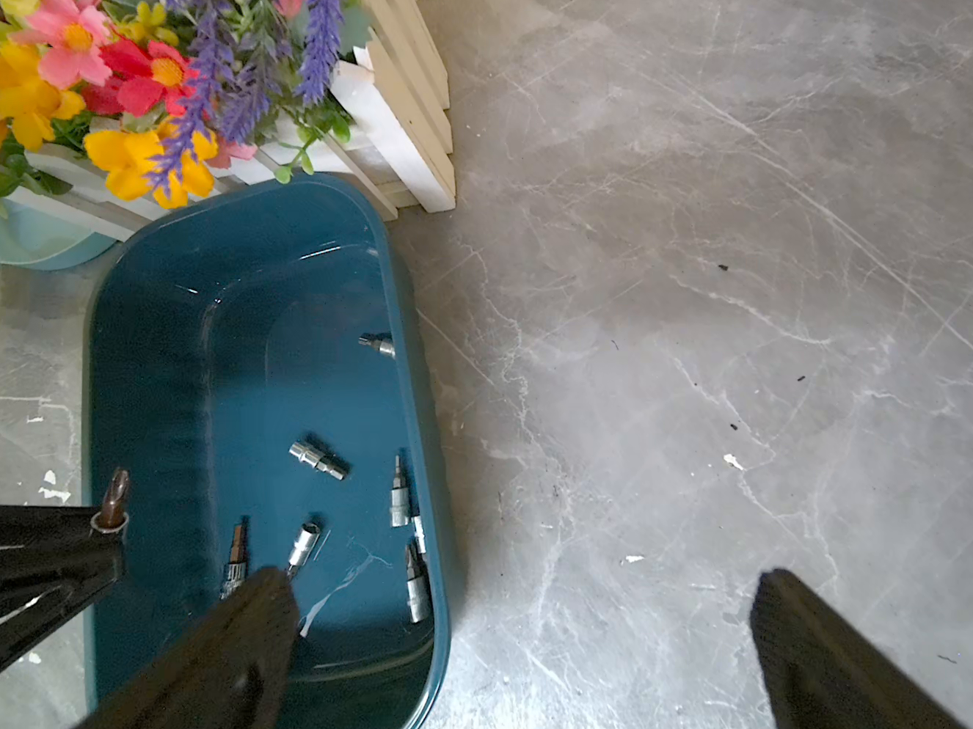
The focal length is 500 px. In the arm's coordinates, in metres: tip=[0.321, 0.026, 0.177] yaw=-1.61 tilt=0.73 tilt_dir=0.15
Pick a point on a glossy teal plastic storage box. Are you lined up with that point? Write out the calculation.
Glossy teal plastic storage box: pixel (242, 293)
Where the gripper would land, going straight down: (571, 503)
Gap right in the picture ≈ -0.205 m
Gap up in the picture ≈ 0.112 m
Picture right, in the arm's axes = (cos(yaw), sin(yaw)) = (cos(-1.61), sin(-1.61)) = (-0.039, -0.999)
Picture up, in the arm's axes = (-sin(yaw), cos(yaw)) = (0.999, -0.039)
Move = gap right × picture right + gap up × picture up = -0.205 × (-0.039, -0.999) + 0.112 × (0.999, -0.039) = (0.120, 0.200) m
New position = tip + move = (0.321, 0.026) + (0.120, 0.200) = (0.441, 0.226) m
Length of the move = √(0.120² + 0.200²) = 0.233 m
Lined up (within 0.02 m)? 0.233 ≥ 0.02, so no
